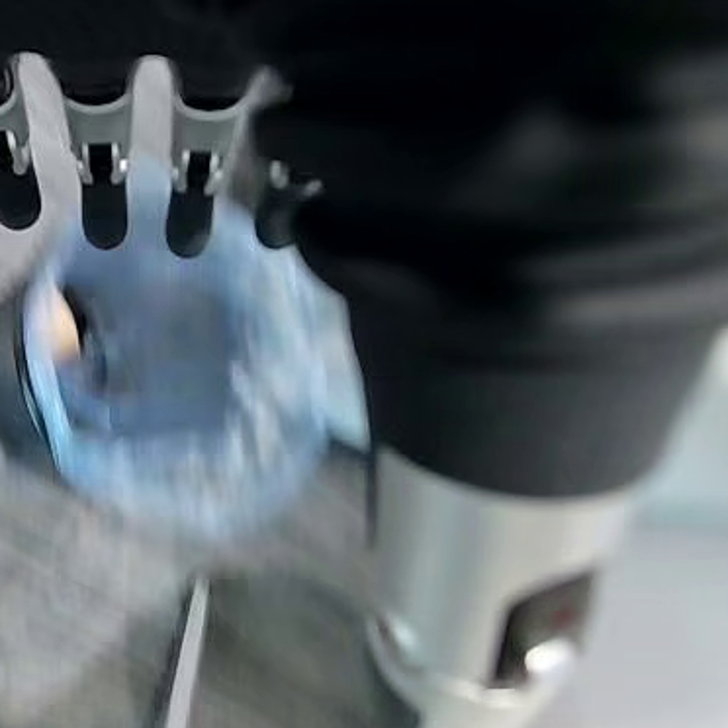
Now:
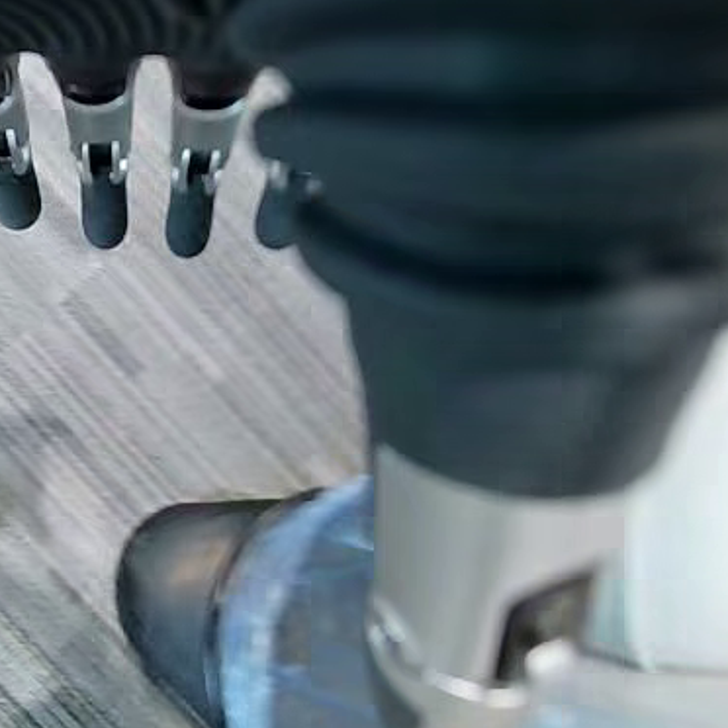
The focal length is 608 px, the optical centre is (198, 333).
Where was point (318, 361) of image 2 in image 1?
hidden
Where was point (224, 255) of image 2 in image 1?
out of view
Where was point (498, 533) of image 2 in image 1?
on the gripper
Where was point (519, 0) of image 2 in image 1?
on the gripper
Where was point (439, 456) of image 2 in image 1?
on the gripper
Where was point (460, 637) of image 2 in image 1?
on the gripper
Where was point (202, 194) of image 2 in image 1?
on the gripper
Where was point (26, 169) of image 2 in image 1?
on the gripper
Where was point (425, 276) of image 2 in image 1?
on the gripper
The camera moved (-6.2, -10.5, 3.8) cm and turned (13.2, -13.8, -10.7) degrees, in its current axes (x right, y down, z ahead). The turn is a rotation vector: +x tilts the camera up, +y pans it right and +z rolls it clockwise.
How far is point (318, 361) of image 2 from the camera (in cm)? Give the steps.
Same point in image 1: hidden, so can't triangulate
Depth ≈ 69.6 cm
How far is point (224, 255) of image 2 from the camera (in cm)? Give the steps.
Same point in image 1: out of view, so can't triangulate
Depth ≈ 67.9 cm
